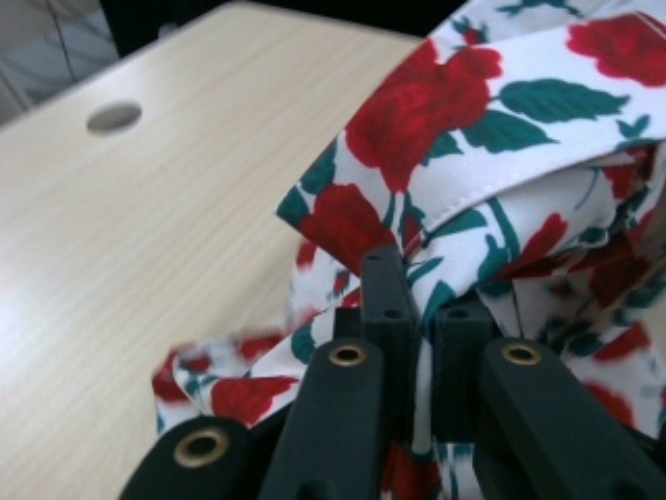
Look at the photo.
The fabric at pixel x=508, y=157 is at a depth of 0.094 meters.
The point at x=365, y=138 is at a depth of 0.139 meters.
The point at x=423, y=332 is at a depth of 0.083 meters.
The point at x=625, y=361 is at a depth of 0.211 meters.
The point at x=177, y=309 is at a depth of 0.277 meters.
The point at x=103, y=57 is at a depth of 1.870 meters.
